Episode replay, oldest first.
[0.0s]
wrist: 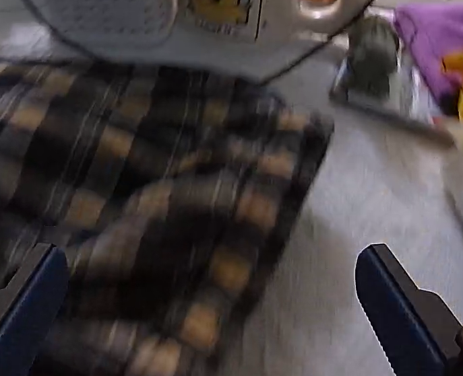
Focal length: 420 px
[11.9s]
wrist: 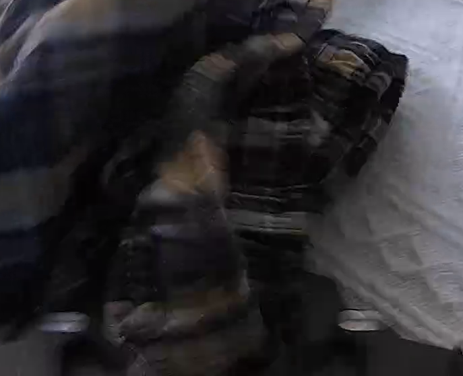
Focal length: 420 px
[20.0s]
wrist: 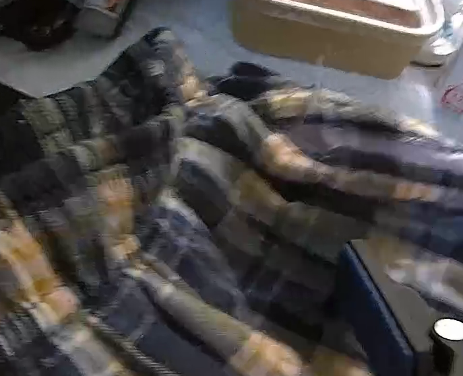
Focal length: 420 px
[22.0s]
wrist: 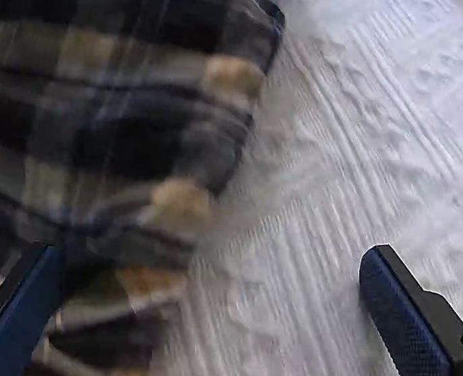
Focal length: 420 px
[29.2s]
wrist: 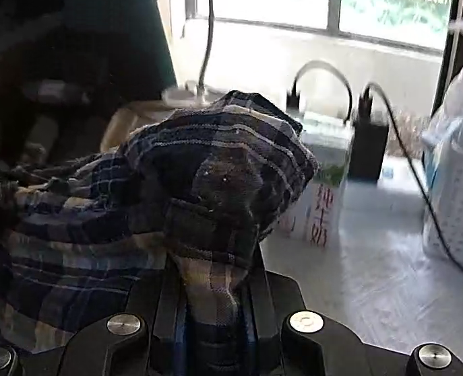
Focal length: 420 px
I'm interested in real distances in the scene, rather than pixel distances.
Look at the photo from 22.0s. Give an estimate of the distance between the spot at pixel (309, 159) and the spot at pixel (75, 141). Around 3 inches
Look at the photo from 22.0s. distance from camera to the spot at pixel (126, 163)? Around 4 inches
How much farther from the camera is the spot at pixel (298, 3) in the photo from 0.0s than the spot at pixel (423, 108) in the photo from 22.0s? 5 inches
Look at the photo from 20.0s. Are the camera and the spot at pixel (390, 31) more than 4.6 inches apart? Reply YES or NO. YES
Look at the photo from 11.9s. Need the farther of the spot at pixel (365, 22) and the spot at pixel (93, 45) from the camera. The spot at pixel (365, 22)
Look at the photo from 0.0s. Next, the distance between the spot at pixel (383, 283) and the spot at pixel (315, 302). Around 3 inches
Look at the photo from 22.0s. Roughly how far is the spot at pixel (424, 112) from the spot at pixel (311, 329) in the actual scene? Around 4 inches
